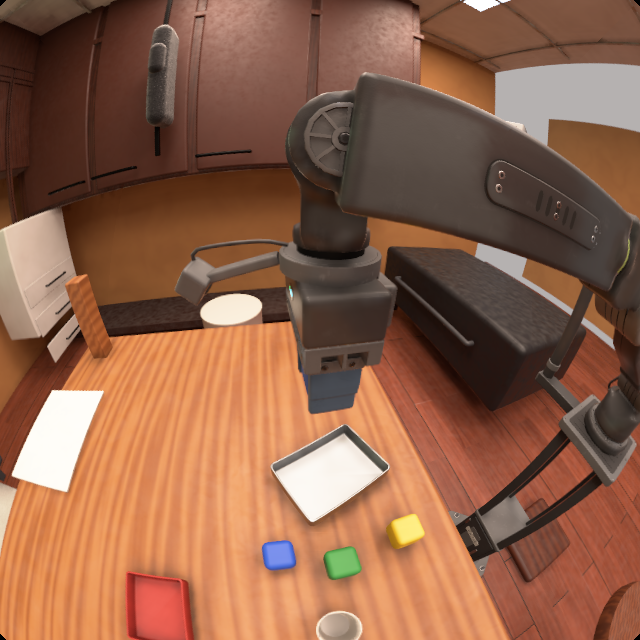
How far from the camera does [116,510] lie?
0.279 meters

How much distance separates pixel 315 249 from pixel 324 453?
0.393m

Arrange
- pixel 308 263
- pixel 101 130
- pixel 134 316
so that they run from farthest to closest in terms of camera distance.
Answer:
pixel 134 316, pixel 101 130, pixel 308 263

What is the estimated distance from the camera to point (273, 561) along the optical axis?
249mm

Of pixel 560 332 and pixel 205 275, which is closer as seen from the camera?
pixel 205 275

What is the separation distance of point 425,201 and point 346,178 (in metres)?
0.034

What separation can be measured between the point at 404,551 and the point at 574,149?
205.37 inches

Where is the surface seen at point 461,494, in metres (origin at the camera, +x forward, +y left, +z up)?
(1.020, -0.704, -0.868)

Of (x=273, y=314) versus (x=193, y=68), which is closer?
(x=193, y=68)

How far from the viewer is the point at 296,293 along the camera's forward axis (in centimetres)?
16.4

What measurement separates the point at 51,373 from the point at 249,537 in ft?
8.292

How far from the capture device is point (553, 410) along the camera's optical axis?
1406 millimetres

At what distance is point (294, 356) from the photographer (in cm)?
67.2

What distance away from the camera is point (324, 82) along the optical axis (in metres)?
1.364

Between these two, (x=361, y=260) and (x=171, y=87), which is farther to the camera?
(x=171, y=87)

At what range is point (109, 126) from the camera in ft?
3.727

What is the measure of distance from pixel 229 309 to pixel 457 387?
1690 millimetres

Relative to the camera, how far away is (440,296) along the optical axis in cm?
159.1

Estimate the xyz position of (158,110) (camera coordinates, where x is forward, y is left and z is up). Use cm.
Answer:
(99.1, 89.9, 116.7)

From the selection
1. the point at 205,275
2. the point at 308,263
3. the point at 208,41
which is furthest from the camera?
the point at 208,41

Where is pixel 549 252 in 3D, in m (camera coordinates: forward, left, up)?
(0.107, -0.125, 0.037)

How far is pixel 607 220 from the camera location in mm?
92

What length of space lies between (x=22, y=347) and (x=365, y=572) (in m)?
3.046
